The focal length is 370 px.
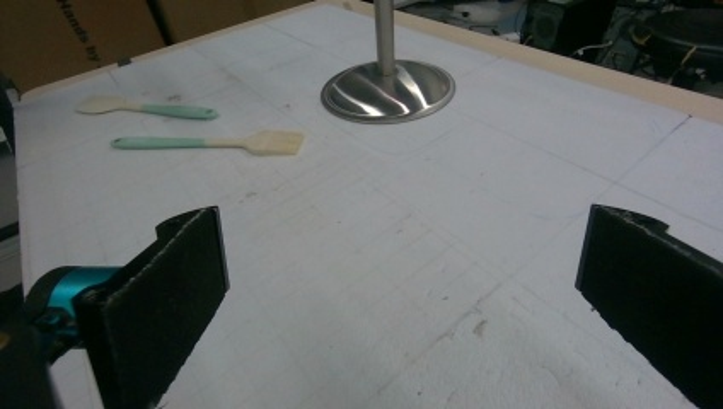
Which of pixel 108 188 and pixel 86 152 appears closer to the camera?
pixel 108 188

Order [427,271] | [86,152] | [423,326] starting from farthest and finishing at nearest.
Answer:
[86,152] > [427,271] > [423,326]

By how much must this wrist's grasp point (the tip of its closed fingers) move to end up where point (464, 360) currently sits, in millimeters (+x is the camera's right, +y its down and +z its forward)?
(43, 72, 74)

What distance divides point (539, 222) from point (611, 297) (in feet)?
0.611

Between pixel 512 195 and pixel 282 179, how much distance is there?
0.595 ft

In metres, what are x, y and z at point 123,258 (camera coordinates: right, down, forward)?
(-0.169, 0.039, 0.262)

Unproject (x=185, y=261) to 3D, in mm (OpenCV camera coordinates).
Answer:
(-35, 11, 72)

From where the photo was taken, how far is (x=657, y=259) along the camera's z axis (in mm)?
65

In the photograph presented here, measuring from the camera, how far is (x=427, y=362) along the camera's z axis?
18.8 cm

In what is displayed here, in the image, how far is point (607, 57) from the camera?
4.590 ft

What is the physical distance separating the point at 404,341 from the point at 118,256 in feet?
0.695

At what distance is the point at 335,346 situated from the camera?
0.199 meters

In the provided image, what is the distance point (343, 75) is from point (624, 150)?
0.287 m

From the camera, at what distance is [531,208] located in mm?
259

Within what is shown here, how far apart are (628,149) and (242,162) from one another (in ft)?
1.060

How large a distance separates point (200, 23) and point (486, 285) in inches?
67.13

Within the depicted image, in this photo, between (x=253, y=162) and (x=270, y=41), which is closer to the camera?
(x=253, y=162)

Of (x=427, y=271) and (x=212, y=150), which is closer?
(x=427, y=271)

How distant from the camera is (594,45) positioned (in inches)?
56.15

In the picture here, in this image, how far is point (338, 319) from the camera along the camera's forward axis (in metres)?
0.210

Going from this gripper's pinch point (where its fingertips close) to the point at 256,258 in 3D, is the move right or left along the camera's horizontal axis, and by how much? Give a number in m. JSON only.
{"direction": "left", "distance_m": 0.080}

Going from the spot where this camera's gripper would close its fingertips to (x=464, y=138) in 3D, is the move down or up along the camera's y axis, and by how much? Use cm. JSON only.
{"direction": "up", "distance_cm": 6.4}

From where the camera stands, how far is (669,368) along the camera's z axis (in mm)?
67

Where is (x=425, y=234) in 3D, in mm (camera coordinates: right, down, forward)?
(43, 21, 251)

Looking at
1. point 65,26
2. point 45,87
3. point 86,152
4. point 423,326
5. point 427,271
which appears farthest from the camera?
point 65,26

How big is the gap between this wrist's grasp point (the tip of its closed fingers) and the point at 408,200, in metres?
0.167

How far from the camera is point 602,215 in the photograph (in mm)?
74
